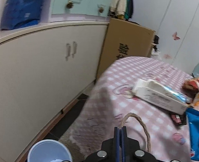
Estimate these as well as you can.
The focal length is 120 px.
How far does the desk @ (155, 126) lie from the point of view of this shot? approximately 6.8 in
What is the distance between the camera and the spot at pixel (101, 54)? approximately 49.0 in
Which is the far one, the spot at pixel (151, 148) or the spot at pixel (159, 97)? the spot at pixel (159, 97)
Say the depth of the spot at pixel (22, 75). approximately 19.5 in
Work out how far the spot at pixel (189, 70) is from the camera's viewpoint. approximately 55.3 in
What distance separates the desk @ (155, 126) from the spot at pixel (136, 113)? approximately 1.7 in
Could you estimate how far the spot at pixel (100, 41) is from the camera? approximately 44.3 in
